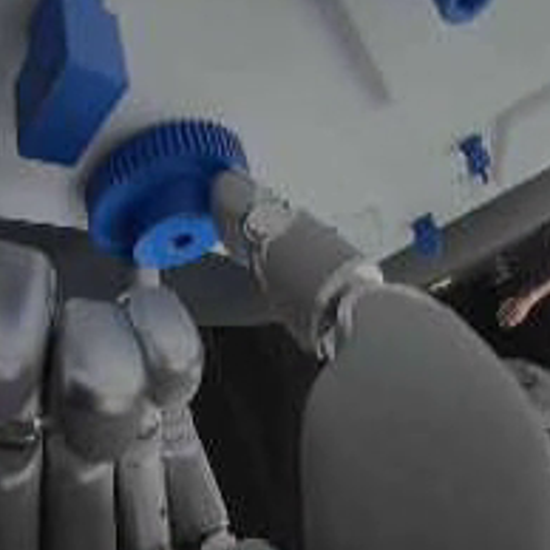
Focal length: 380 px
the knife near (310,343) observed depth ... knife not found
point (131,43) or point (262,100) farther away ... point (262,100)
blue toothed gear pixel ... (157,194)
